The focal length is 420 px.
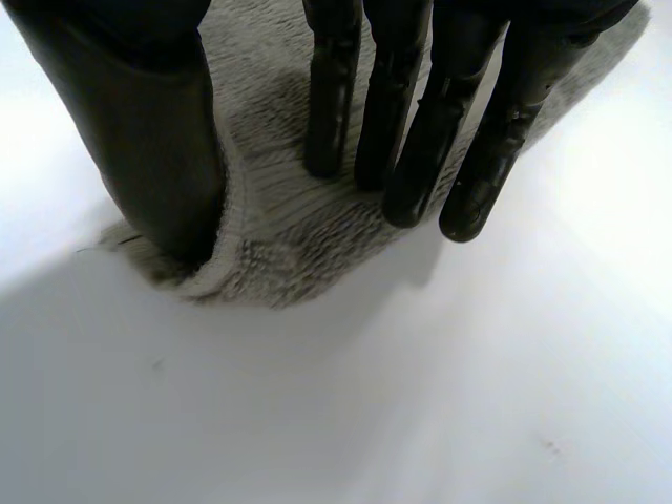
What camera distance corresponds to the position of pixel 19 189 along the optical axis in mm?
253

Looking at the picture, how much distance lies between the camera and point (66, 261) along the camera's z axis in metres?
0.247

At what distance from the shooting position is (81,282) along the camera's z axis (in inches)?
9.67

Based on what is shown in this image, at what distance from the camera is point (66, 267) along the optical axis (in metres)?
0.247

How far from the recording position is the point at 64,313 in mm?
239
